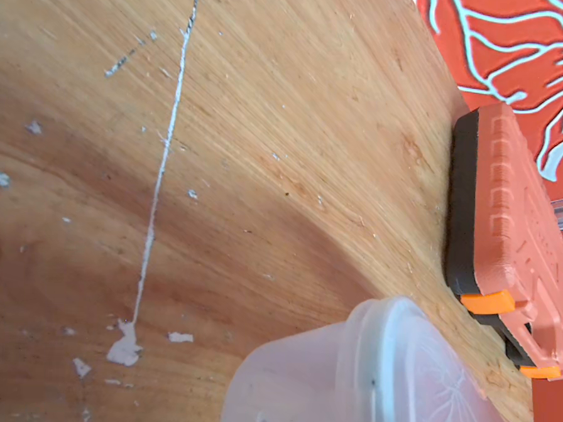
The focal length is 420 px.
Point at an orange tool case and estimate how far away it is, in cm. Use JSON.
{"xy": [508, 280], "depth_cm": 33.8}
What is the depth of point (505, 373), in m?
0.479
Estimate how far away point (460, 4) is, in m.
0.439
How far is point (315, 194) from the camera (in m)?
0.233
